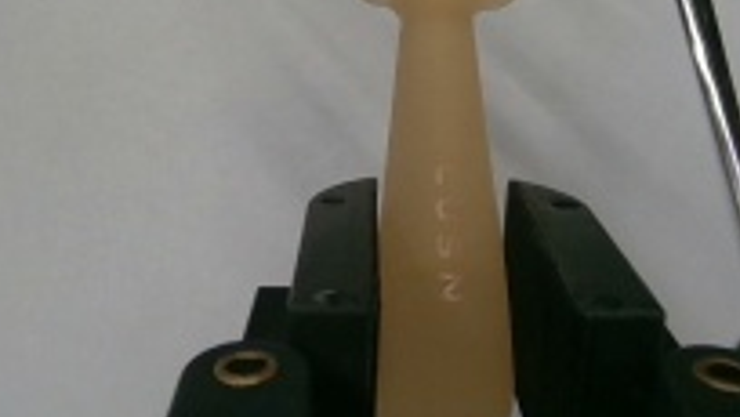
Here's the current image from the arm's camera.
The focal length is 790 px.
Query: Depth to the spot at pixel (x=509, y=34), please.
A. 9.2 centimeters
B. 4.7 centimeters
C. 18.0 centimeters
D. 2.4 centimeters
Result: C
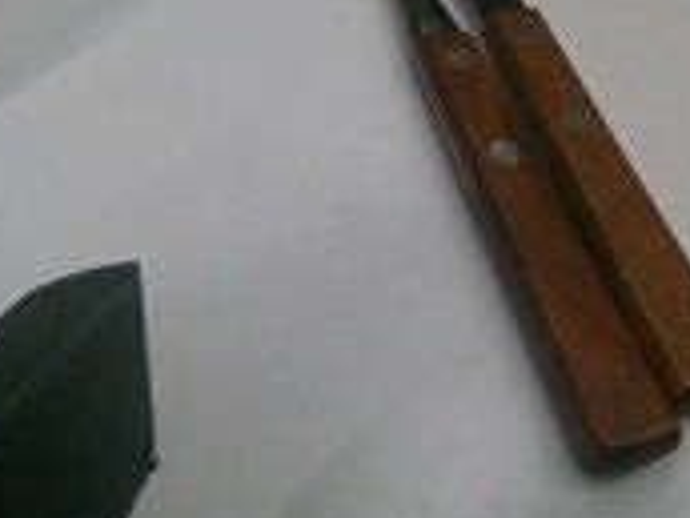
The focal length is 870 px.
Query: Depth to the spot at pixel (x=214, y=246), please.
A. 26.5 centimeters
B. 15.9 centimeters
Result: B
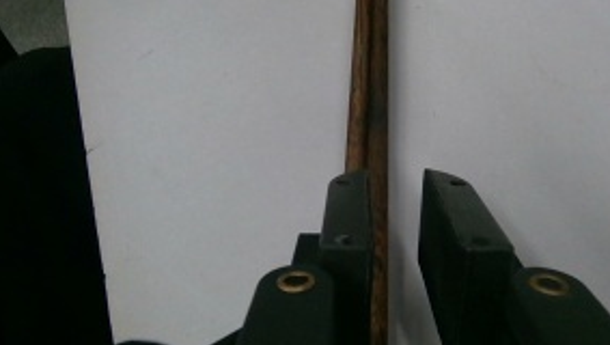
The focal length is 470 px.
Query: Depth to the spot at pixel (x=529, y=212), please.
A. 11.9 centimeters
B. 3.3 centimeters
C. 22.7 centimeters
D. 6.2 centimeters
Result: A
